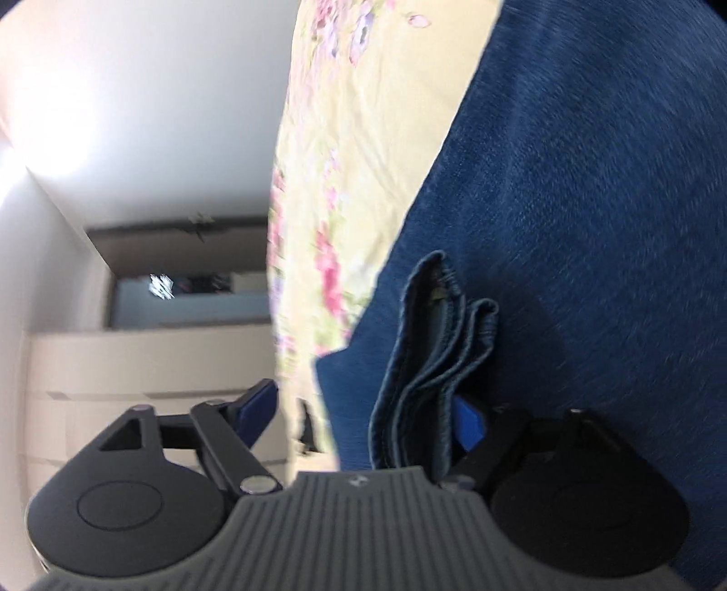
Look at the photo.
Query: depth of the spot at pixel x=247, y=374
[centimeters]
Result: Estimated at 191.6 centimeters.
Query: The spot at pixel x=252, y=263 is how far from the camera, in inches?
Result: It's about 115.0 inches away.
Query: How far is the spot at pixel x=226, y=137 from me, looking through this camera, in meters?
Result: It's roughly 1.916 meters from the lens.
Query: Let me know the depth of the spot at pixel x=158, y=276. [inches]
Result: About 108.0 inches.
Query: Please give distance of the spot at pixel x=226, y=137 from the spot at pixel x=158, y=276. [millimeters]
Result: Best guess: 1531 millimeters.
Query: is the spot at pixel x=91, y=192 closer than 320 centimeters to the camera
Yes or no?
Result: Yes
